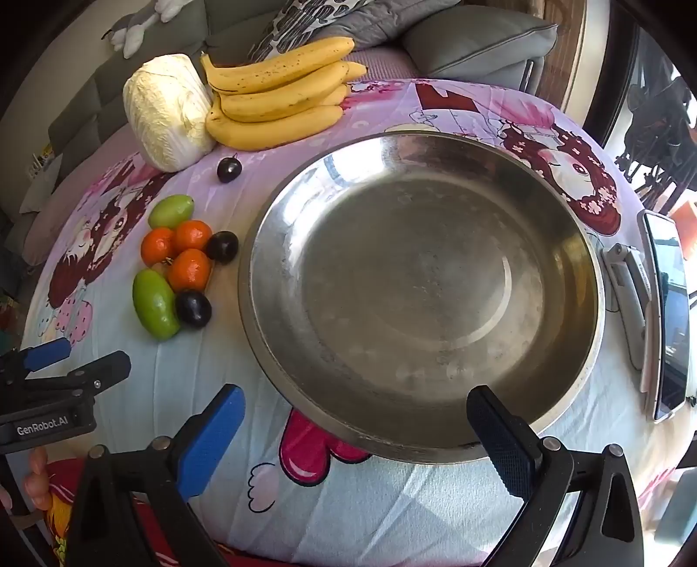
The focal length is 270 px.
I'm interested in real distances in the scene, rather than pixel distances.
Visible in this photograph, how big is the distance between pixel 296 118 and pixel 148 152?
200 mm

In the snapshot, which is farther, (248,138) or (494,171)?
(248,138)

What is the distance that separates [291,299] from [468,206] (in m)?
0.155

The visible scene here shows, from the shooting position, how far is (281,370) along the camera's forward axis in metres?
0.125

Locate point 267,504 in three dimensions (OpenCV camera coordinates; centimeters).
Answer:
(-5.0, 11.4, 11.8)

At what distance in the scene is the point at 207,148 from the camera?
27.7cm

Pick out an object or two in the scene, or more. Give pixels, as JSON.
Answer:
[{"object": "phone", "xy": [669, 314]}]

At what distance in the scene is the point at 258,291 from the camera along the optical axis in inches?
5.93

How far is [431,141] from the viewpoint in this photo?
188mm

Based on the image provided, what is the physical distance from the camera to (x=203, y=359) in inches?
6.37

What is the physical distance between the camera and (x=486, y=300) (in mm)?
159

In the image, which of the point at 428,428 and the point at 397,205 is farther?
the point at 397,205

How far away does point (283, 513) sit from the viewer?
0.379ft

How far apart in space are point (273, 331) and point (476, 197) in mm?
186

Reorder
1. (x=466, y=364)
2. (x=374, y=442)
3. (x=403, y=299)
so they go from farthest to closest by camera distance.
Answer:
(x=403, y=299) → (x=466, y=364) → (x=374, y=442)

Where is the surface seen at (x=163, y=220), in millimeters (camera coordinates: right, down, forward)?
(-185, -84, 202)

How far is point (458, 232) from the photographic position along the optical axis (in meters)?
0.183

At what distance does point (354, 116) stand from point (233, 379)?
315mm
